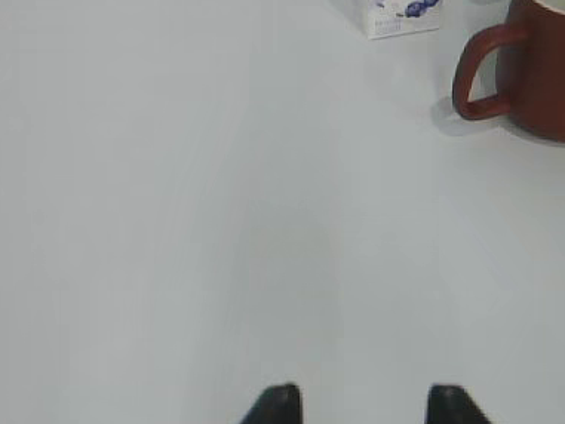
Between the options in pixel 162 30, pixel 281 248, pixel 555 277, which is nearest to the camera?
pixel 555 277

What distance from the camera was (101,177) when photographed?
0.439 meters

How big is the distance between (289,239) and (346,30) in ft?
0.658

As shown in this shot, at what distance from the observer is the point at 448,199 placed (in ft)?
1.294

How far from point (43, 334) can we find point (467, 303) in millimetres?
205

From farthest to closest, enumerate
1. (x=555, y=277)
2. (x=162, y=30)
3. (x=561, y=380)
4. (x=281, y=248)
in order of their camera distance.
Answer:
(x=162, y=30)
(x=281, y=248)
(x=555, y=277)
(x=561, y=380)

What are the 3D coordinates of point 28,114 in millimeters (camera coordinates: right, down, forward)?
(-162, -62, 490)

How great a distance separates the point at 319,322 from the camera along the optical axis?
13.65 inches

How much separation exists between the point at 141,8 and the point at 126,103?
4.62 inches

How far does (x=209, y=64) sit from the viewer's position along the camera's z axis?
510mm

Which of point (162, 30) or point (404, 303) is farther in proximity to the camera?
point (162, 30)

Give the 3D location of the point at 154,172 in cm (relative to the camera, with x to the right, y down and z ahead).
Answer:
(-7.4, -2.3, 43.7)

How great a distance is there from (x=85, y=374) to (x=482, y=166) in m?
0.237

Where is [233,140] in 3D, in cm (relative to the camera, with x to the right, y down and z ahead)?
(-2.9, -4.4, 45.0)

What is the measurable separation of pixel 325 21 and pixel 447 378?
306mm

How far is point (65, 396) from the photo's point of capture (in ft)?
1.103

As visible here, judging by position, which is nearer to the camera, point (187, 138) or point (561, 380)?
point (561, 380)

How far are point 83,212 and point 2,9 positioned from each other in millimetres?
252

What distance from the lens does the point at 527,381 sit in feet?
1.020

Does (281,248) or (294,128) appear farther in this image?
(294,128)

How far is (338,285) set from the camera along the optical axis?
0.361 metres

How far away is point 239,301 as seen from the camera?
36.2 centimetres

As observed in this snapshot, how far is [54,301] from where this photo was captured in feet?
1.235
